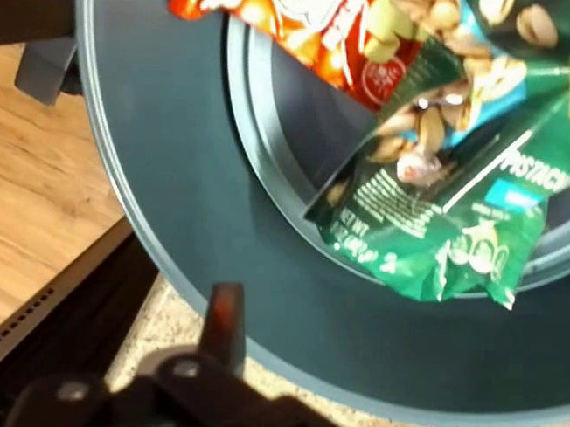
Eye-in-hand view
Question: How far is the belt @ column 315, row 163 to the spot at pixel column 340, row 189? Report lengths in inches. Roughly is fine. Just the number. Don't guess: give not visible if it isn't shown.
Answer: not visible

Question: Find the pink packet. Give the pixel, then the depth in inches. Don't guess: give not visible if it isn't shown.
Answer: not visible

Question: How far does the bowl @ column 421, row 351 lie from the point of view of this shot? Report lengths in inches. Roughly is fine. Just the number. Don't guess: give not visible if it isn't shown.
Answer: 11

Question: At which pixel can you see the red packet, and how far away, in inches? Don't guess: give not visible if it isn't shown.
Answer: column 333, row 28, 11 inches

